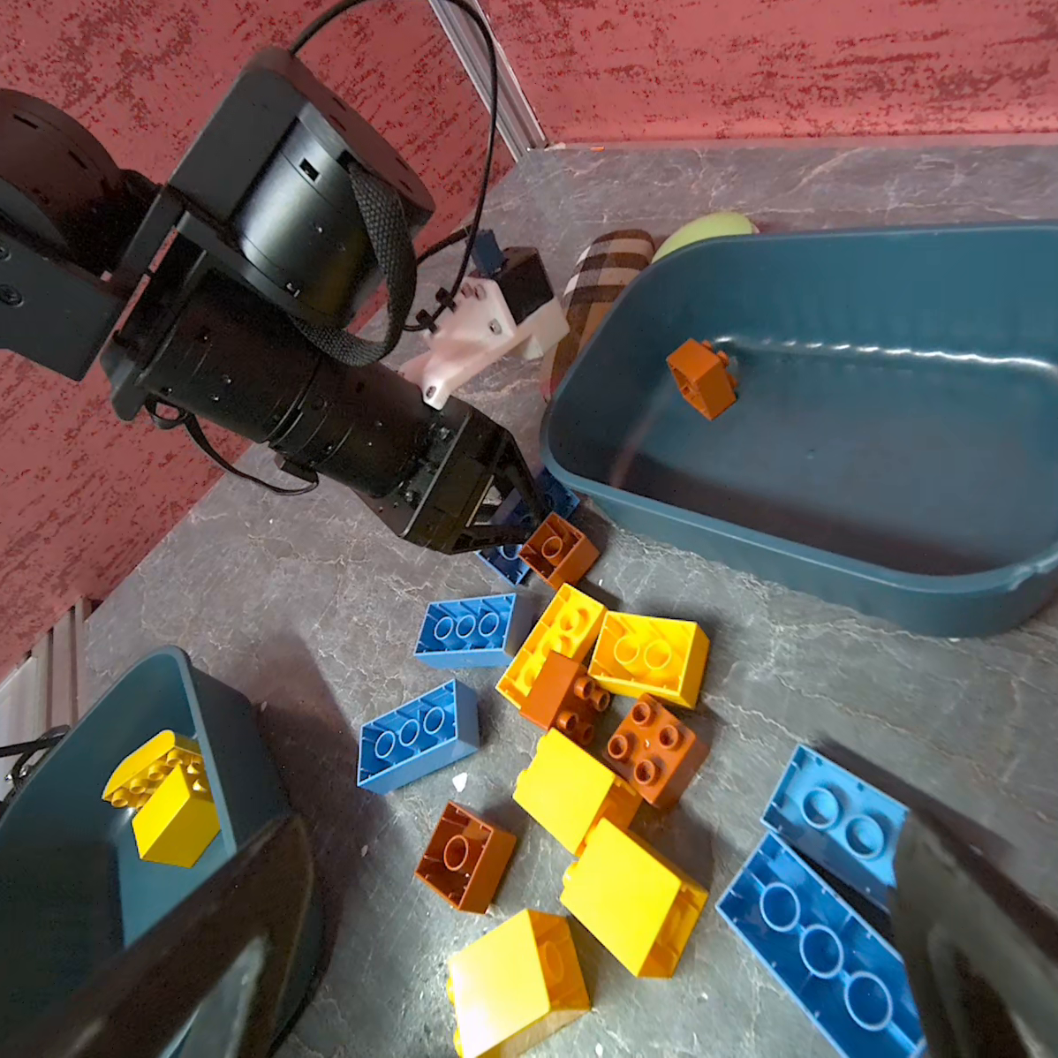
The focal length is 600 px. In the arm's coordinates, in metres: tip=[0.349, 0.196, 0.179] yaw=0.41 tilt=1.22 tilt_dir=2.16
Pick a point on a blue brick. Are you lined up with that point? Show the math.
Blue brick: at (834, 963)
Spot straight below the gripper: (787, 954)
Offset right in the image ≈ 0.014 m
Offset up in the image ≈ -0.003 m
Image right, in the arm's axes = (cos(yaw), sin(yaw)) = (cos(0.41), sin(0.41)) = (0.917, 0.399)
Image up, in the arm's axes = (-sin(yaw), cos(yaw)) = (-0.399, 0.917)
Move = offset right × image right + offset up × image up = 0.014 × (0.917, 0.399) + (-0.003) × (-0.399, 0.917) = (0.014, 0.003) m
New position = tip + move = (0.349, 0.196) + (0.014, 0.003) = (0.363, 0.199) m
Length of the move = √(0.014² + 0.003²) = 0.014 m
Lined up (within 0.02 m)? 0.014 < 0.02, so yes
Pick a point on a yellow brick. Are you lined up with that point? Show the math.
Yellow brick: at (628, 894)
Spot straight below the gripper: (787, 954)
Offset right in the image ≈ -0.049 m
Offset up in the image ≈ 0.018 m
Image right, in the arm's axes = (cos(yaw), sin(yaw)) = (cos(0.41), sin(0.41)) = (0.917, 0.399)
Image up, in the arm's axes = (-sin(yaw), cos(yaw)) = (-0.399, 0.917)
Move = offset right × image right + offset up × image up = -0.049 × (0.917, 0.399) + 0.018 × (-0.399, 0.917) = (-0.052, -0.003) m
New position = tip + move = (0.349, 0.196) + (-0.052, -0.003) = (0.297, 0.193) m
Length of the move = √((-0.052)² + (-0.003)²) = 0.052 m
Lined up (within 0.02 m)? 0.052 ≥ 0.02, so no
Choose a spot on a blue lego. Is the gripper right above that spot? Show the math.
Blue lego: at (834, 817)
Spot straight below the gripper: (787, 954)
Offset right in the image ≈ 0.025 m
Offset up in the image ≈ 0.037 m
Image right, in the arm's axes = (cos(yaw), sin(yaw)) = (cos(0.41), sin(0.41)) = (0.917, 0.399)
Image up, in the arm's axes = (-sin(yaw), cos(yaw)) = (-0.399, 0.917)
Move = offset right × image right + offset up × image up = 0.025 × (0.917, 0.399) + 0.037 × (-0.399, 0.917) = (0.008, 0.044) m
New position = tip + move = (0.349, 0.196) + (0.008, 0.044) = (0.357, 0.240) m
Length of the move = √(0.008² + 0.044²) = 0.045 m
Lined up (within 0.02 m)? 0.045 ≥ 0.02, so no
